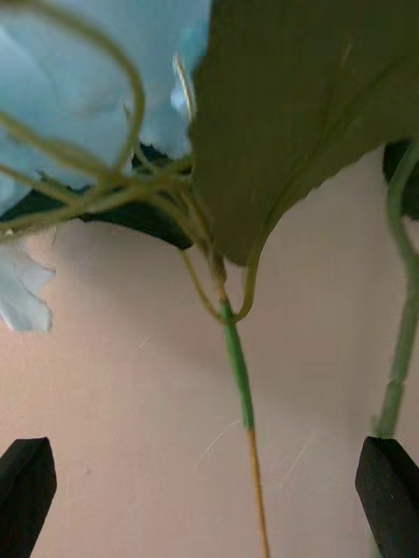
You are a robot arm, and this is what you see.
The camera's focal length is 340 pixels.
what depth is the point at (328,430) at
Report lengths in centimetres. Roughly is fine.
~14cm.
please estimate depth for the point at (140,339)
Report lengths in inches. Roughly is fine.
~6in.
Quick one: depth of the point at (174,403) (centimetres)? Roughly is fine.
~14cm.
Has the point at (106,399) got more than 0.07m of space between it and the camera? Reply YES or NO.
YES.
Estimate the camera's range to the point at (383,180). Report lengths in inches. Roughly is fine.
~5in.
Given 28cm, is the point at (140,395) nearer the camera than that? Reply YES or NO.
YES.
